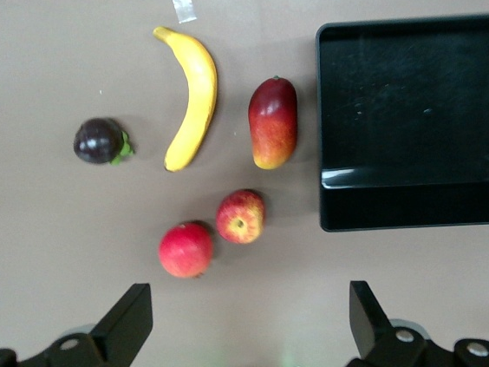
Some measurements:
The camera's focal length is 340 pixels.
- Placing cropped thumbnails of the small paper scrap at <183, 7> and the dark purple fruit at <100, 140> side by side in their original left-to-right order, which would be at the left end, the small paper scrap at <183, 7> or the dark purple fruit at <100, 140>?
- the dark purple fruit
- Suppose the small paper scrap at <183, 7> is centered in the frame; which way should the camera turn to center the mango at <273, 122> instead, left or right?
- right
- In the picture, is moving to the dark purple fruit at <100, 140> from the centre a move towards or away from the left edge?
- towards
